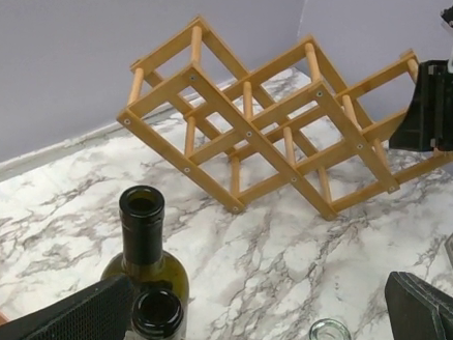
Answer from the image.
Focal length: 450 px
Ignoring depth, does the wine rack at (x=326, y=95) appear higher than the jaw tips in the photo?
Yes.
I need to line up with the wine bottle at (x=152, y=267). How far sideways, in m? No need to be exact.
0.09 metres to the left.
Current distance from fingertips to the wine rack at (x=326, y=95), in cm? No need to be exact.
44 centimetres.
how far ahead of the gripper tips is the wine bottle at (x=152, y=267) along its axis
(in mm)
112 millimetres.
